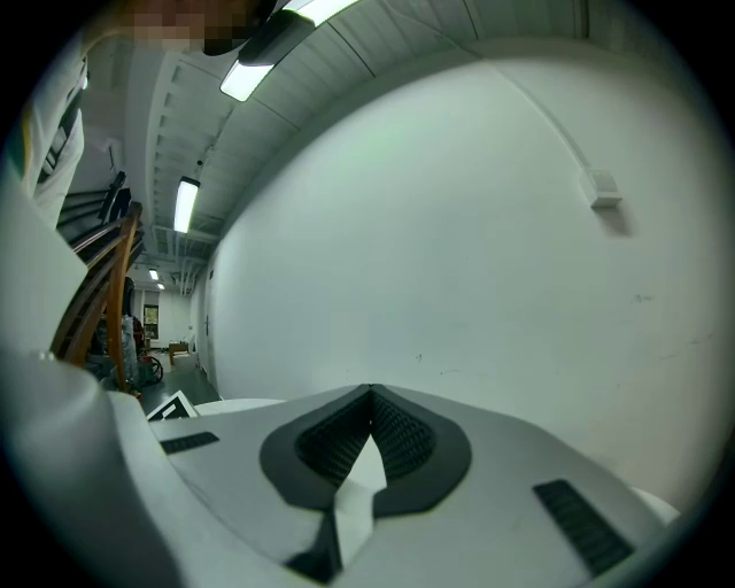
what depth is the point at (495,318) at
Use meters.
~0.340 meters
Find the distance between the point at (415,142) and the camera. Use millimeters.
~500 millimeters
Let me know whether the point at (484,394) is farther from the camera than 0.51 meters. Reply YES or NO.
NO
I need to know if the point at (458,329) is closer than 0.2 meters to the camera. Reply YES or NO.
NO
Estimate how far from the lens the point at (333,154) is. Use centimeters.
~75.6 centimeters
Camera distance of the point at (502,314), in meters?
~0.332 meters
